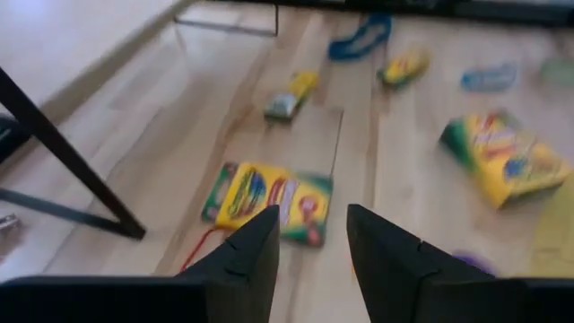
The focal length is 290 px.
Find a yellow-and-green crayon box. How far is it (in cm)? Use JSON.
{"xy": [515, 166], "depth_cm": 27.3}
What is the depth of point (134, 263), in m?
0.248
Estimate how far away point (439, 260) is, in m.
0.065
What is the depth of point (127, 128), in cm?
35.4
